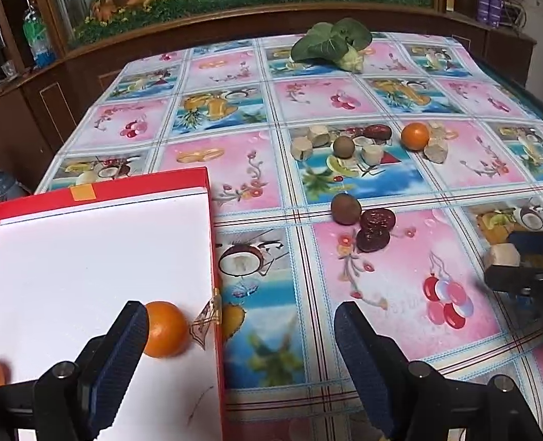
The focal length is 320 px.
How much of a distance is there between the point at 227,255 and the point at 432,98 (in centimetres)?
39.3

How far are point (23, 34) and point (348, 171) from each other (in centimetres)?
161.3

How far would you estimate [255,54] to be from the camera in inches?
21.63

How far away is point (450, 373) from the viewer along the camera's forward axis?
0.536ft

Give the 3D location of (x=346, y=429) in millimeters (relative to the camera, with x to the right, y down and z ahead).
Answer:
(45, 118, 149)

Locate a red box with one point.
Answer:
(100,189)

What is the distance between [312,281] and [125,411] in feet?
0.503

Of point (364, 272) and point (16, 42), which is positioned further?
point (16, 42)

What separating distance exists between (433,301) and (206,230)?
0.185m

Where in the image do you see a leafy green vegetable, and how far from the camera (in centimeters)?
(330,42), 46.6 centimeters

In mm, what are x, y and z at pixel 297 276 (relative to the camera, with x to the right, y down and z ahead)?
(19, 40, 226)

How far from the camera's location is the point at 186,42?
1158 millimetres

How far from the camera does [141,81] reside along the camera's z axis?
52.5cm

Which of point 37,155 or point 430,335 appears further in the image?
point 37,155

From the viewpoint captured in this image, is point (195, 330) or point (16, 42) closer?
point (195, 330)

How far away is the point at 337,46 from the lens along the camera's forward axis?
46.2cm

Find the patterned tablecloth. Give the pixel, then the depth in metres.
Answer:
(425, 286), 0.210 metres

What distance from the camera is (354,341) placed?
95 mm

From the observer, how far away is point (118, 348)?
7.9 centimetres

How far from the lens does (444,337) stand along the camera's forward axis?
0.181 m
